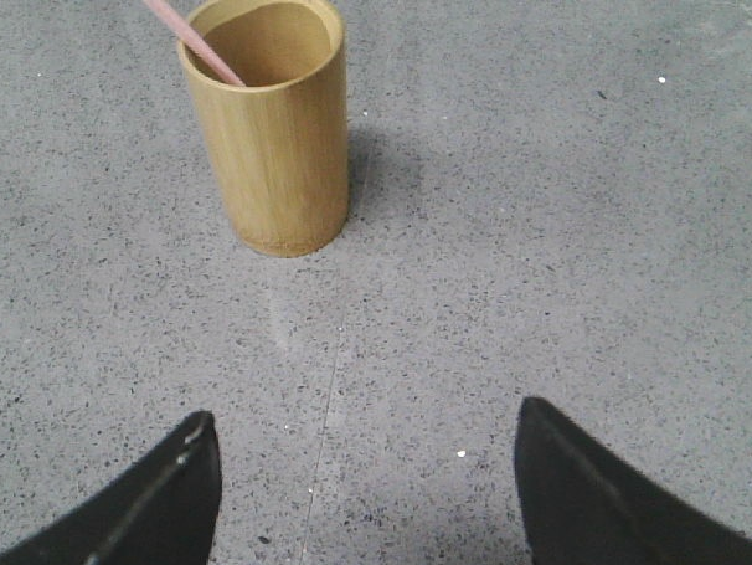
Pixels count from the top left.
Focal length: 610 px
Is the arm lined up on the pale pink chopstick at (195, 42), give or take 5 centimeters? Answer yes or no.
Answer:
no
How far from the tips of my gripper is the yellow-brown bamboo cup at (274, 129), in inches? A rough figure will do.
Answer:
8 inches
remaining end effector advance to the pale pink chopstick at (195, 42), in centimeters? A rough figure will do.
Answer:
21 centimeters
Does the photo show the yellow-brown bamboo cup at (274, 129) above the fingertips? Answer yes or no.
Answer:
yes
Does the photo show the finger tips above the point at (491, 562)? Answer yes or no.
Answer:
yes
